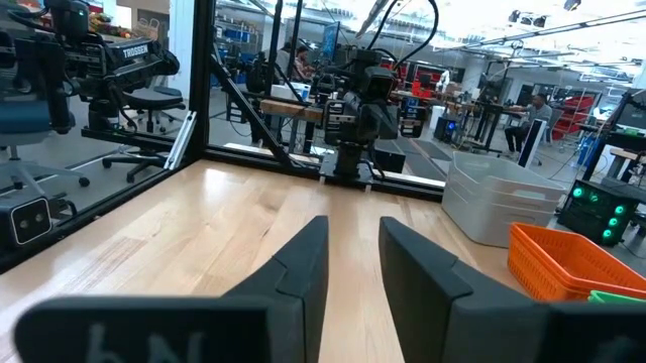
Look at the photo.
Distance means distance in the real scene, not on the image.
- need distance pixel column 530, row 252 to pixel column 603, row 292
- Roughly 10.8 cm in a straight line.
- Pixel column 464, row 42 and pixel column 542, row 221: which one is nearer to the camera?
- Pixel column 542, row 221, I think.
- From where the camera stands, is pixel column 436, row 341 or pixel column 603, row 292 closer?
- That would be pixel column 436, row 341.
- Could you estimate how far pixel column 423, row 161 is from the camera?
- Close to 313.8 cm.
